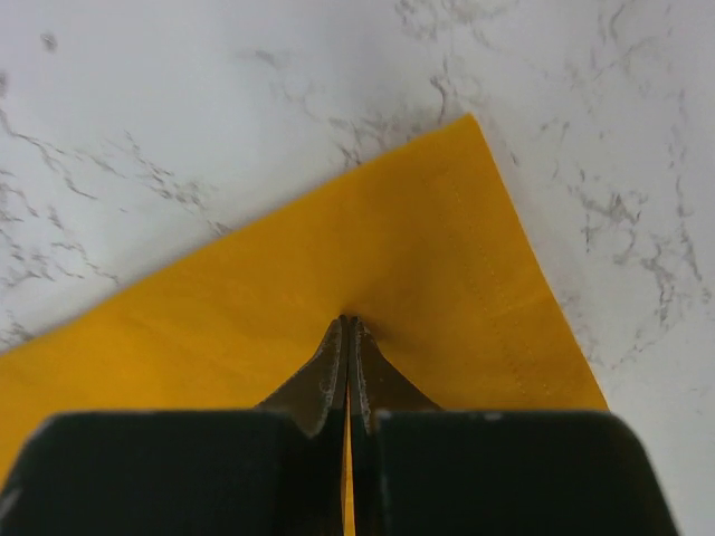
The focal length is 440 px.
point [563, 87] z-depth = 0.132 meters.
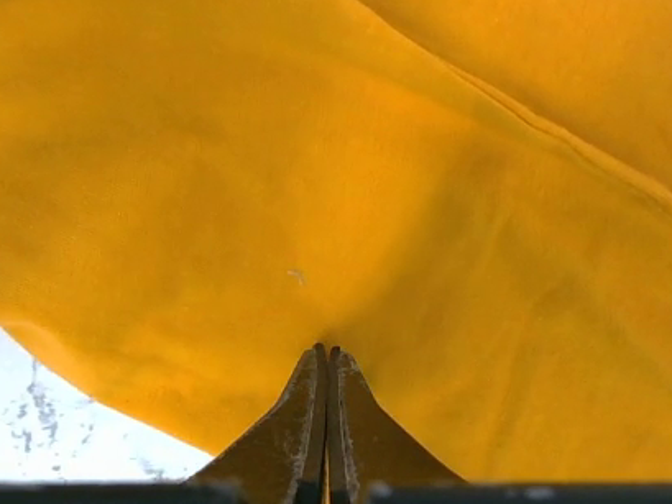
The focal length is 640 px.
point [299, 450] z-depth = 0.089 meters.
